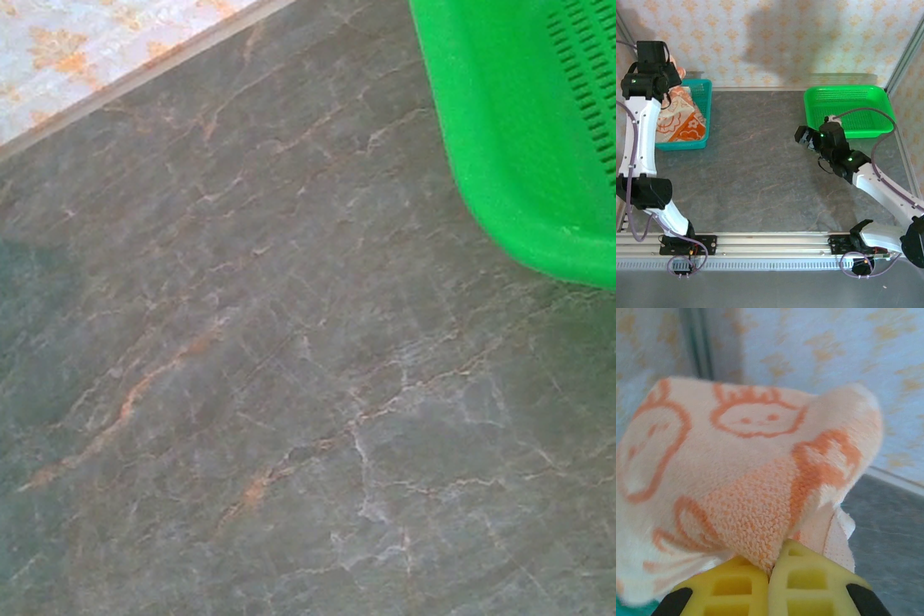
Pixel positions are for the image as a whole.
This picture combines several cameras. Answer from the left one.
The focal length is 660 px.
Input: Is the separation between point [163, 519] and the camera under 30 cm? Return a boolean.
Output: False
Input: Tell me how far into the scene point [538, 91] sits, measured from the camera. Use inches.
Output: Point [538, 91] sits about 12.6 in away.
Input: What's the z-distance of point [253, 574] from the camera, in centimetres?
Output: Roughly 31.5 cm.
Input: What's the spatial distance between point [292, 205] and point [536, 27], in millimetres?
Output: They're about 164 mm apart.
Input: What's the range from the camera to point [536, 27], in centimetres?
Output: About 34.5 cm.
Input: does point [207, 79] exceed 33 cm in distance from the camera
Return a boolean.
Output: True
